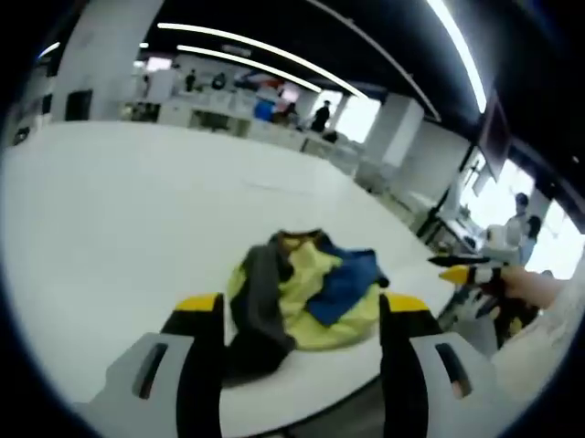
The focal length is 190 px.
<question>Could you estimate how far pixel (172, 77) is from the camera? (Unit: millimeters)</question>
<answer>1436 mm or so.</answer>
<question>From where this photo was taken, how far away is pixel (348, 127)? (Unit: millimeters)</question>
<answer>It's 6137 mm away.</answer>
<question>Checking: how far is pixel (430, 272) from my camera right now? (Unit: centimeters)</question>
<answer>It's 56.3 cm away.</answer>
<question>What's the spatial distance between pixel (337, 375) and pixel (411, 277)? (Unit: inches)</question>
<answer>Somewhere around 16.0 in.</answer>
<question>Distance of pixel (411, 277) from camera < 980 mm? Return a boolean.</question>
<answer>true</answer>
